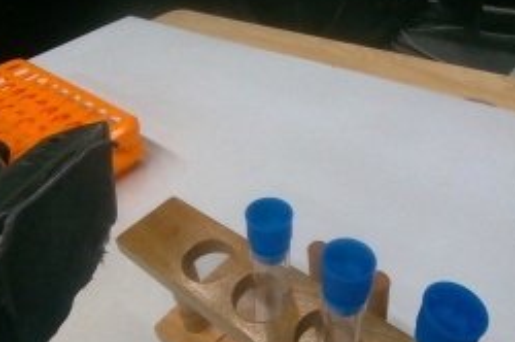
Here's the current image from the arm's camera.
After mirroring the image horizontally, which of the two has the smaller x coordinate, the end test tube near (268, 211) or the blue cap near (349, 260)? the blue cap
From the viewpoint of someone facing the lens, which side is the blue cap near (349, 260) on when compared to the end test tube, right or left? left
